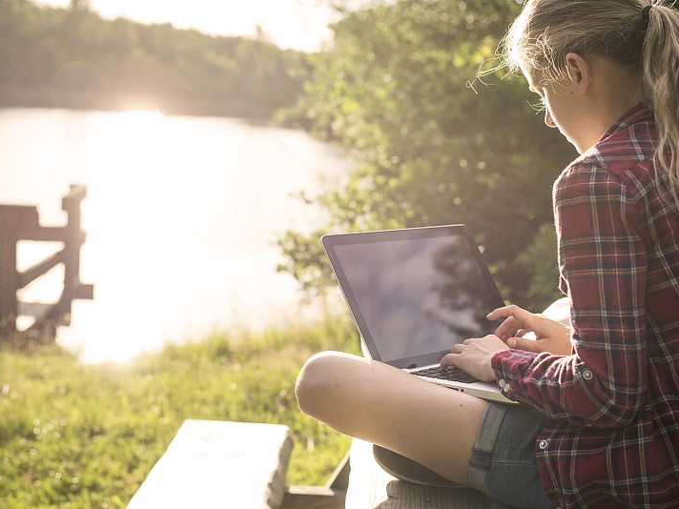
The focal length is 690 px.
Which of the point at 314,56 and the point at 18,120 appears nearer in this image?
the point at 314,56

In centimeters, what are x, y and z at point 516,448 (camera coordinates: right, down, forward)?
(36, 39, 139)

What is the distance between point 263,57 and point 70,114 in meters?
14.3

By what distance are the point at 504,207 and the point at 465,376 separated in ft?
9.24

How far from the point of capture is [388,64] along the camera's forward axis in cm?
488

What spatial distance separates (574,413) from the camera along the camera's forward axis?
1.26m

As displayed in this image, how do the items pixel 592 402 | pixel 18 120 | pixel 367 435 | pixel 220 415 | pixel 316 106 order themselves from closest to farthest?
pixel 592 402 < pixel 367 435 < pixel 220 415 < pixel 316 106 < pixel 18 120

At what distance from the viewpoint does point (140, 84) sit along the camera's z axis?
27661 mm

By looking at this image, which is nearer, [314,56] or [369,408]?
[369,408]

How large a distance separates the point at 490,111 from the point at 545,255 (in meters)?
0.98

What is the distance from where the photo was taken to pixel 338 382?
146 cm

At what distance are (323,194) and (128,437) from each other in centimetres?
208

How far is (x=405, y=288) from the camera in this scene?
1.92 meters

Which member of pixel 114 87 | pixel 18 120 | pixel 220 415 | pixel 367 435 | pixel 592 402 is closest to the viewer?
pixel 592 402

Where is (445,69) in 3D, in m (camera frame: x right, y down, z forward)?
(0.66, -1.15, 4.26)

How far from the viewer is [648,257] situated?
1227 mm

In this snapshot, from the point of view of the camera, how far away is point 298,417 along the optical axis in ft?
11.4

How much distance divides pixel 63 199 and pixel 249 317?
1899mm

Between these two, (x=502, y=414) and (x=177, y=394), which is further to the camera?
(x=177, y=394)

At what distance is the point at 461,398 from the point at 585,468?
283 mm

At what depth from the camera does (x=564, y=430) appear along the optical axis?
4.40 ft

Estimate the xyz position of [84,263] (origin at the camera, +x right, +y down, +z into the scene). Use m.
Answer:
(-3.26, 0.12, 8.86)

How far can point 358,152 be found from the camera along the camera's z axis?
514 cm
